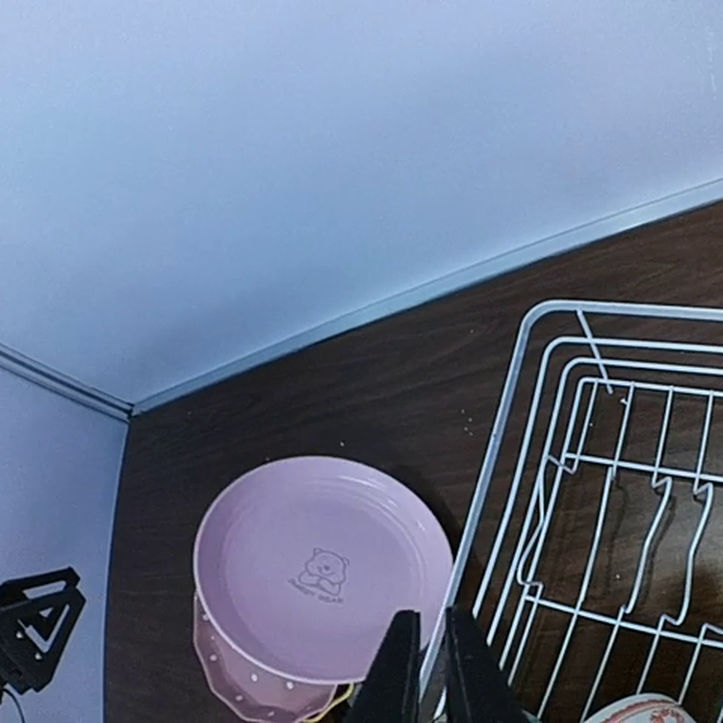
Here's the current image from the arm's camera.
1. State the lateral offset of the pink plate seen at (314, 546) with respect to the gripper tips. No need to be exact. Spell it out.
One hundred four millimetres to the left.
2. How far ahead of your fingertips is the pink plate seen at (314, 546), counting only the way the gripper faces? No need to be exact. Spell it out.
Two hundred seventy-six millimetres.
